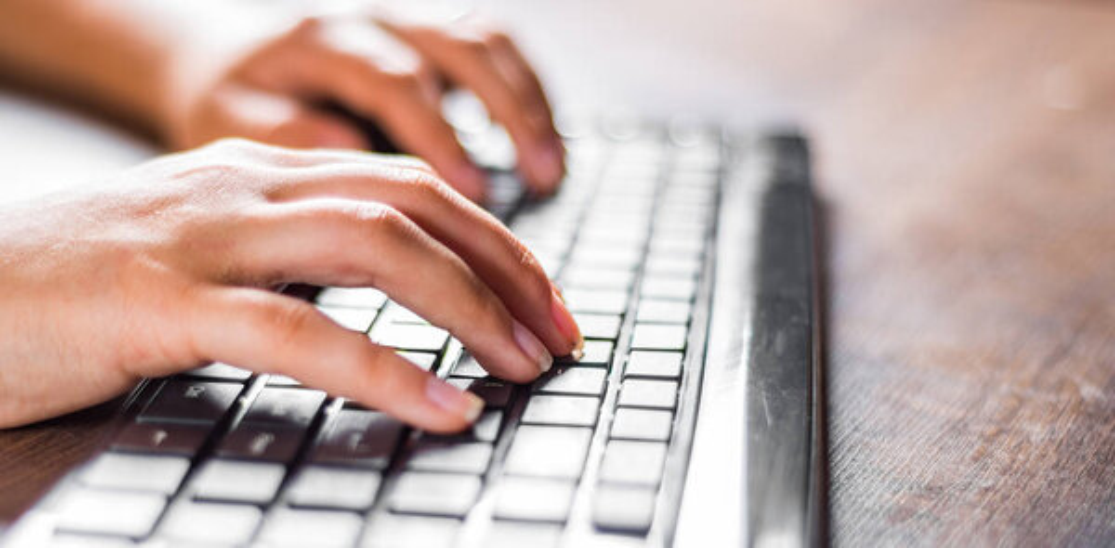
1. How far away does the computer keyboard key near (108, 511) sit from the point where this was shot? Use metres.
0.218 m
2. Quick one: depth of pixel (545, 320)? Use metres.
0.254 m
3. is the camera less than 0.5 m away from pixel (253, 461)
yes
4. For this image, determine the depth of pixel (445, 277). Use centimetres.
24.7 cm
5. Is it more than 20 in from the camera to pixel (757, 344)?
no
